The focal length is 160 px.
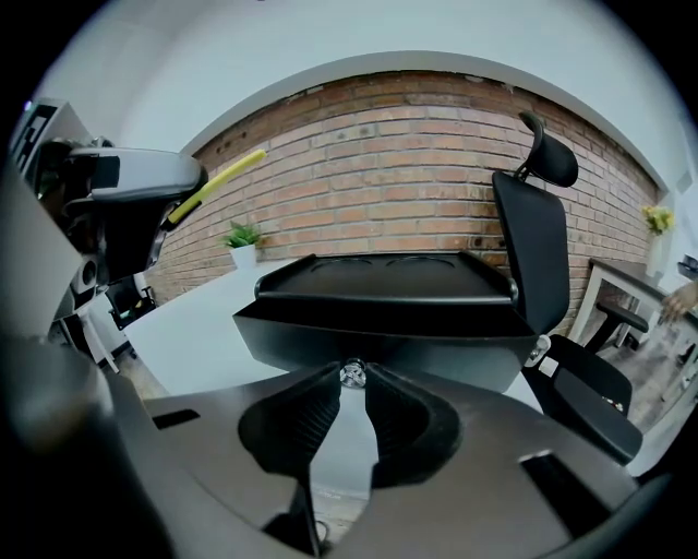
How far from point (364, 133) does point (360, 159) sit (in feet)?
0.33

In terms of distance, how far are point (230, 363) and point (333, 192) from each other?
59.2 cm

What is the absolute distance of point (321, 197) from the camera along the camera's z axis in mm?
593

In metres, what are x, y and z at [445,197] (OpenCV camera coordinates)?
(0.325, -0.270, 0.497)

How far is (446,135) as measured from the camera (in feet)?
1.39

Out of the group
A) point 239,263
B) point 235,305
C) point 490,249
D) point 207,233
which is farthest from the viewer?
point 207,233

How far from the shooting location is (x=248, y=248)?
1.999 ft

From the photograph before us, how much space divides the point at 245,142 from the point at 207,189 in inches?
32.76

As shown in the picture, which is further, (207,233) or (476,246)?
(207,233)

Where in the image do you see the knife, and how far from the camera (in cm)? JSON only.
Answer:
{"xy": [217, 180], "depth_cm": 9.3}

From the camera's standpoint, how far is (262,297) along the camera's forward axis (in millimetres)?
159

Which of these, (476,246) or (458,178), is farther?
(476,246)

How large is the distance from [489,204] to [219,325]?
843 millimetres

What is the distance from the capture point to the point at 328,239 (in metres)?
0.64

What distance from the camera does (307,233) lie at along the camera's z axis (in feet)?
2.15

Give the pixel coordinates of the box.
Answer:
(382, 296)

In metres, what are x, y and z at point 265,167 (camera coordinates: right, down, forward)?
(-0.373, -0.466, 0.595)

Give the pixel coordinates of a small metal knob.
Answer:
(352, 376)

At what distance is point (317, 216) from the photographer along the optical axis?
622 millimetres

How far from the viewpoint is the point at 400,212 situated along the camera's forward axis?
550 mm
